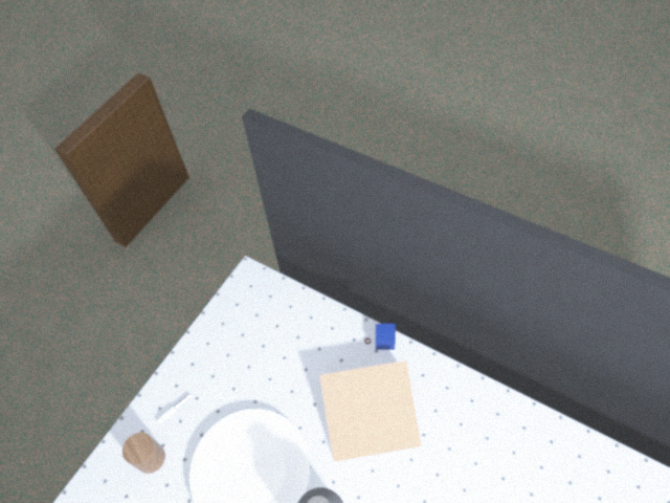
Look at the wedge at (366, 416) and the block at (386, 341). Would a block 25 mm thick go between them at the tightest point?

yes

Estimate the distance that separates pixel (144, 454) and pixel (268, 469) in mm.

174

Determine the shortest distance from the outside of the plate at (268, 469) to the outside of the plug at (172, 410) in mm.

68

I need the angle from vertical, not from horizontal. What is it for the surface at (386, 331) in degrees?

90

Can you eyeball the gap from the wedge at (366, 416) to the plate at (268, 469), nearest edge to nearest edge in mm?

35

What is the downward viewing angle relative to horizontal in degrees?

57

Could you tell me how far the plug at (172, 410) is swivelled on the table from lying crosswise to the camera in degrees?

42

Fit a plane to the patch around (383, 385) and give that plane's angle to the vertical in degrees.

64

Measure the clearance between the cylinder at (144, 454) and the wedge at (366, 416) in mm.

244

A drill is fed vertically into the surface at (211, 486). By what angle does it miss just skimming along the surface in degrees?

65

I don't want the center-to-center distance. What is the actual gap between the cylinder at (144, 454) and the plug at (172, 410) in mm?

28

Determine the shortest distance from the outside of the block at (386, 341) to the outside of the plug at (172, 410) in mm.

297

